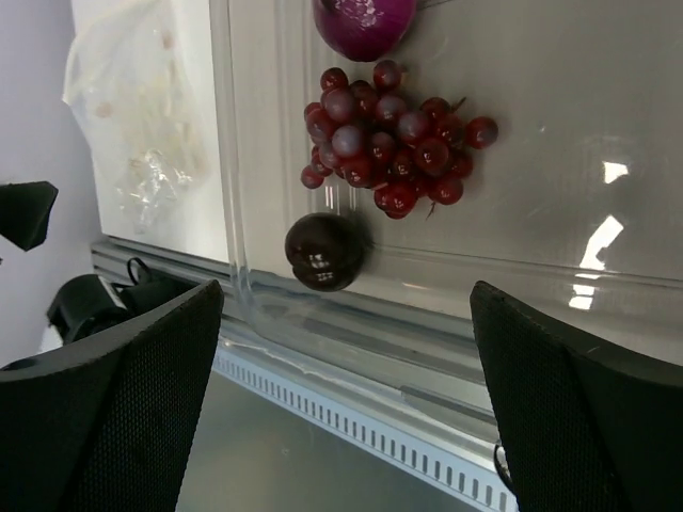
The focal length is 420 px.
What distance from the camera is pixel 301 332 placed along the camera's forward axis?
440 mm

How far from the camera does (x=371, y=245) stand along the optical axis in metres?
0.37

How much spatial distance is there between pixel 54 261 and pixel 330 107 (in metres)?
0.71

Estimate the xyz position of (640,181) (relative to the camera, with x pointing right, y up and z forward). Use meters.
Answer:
(0.168, 0.029, 0.236)

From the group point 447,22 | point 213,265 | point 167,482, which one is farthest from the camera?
point 213,265

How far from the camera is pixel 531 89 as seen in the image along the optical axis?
267 mm

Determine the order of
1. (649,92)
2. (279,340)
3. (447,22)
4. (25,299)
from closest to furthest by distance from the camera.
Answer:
(649,92) < (447,22) < (279,340) < (25,299)

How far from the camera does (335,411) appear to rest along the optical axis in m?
0.42

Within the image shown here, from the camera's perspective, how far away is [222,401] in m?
0.57

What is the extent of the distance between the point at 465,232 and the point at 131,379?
0.26 m

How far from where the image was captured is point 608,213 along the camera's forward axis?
0.815 feet

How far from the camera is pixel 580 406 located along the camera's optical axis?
80mm

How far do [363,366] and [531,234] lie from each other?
0.20m

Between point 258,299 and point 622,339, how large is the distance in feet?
1.16

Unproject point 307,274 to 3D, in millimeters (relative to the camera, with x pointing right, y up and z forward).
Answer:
(-31, -31, 341)

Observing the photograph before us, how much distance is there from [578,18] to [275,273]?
1.115 ft

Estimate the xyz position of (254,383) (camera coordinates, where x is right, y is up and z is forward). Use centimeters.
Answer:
(-11.2, -18.1, 50.5)

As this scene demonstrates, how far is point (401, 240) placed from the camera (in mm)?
346

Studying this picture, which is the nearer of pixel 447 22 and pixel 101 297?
pixel 447 22

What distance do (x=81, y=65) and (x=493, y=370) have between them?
31.82 inches

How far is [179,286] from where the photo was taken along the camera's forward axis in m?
0.58

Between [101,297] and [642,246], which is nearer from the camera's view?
[642,246]

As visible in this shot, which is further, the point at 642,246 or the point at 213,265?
the point at 213,265
